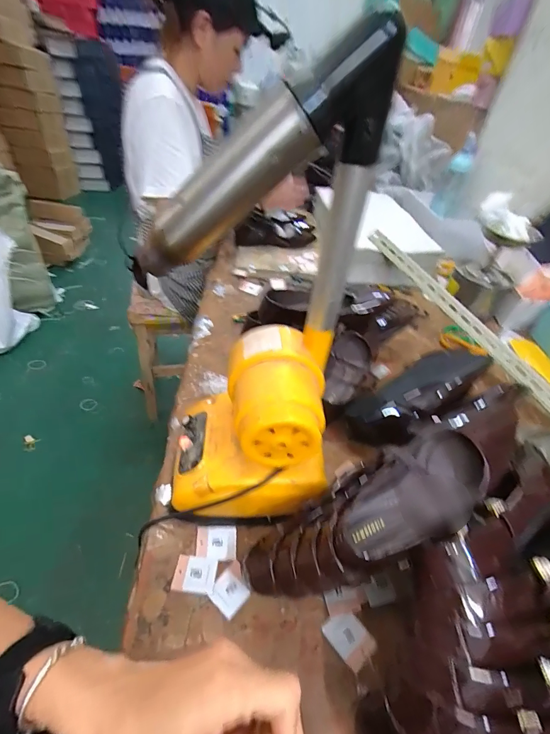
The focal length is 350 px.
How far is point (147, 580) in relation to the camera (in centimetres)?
41.0

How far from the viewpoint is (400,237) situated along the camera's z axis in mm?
1607

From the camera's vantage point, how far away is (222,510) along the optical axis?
45.1cm

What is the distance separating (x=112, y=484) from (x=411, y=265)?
130.9cm

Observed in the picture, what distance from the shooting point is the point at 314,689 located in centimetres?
36.5

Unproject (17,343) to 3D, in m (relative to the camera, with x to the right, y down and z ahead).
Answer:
(-1.250, -0.110, 1.700)

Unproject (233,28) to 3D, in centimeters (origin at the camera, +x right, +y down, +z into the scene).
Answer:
(-10.0, -81.3, 86.5)

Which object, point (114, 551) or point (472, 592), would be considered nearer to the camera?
point (472, 592)

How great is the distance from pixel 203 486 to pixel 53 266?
2411mm

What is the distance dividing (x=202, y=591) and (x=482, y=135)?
58.85 inches

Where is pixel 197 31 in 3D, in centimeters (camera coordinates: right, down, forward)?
(-17.2, -73.6, 79.0)

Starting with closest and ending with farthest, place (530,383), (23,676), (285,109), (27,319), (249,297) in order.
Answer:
1. (23,676)
2. (285,109)
3. (530,383)
4. (249,297)
5. (27,319)

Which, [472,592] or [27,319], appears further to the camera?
[27,319]

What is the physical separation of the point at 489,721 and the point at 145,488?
1272mm

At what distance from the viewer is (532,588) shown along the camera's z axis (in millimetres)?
307

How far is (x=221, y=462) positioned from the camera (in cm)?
46.1

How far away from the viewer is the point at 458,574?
0.313m

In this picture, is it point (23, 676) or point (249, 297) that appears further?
point (249, 297)

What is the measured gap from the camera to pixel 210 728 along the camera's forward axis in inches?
7.40

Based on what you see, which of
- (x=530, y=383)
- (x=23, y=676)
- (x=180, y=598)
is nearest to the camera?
(x=23, y=676)

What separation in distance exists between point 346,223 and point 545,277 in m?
0.741

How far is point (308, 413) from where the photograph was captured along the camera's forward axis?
39.0cm

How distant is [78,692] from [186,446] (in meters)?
0.295
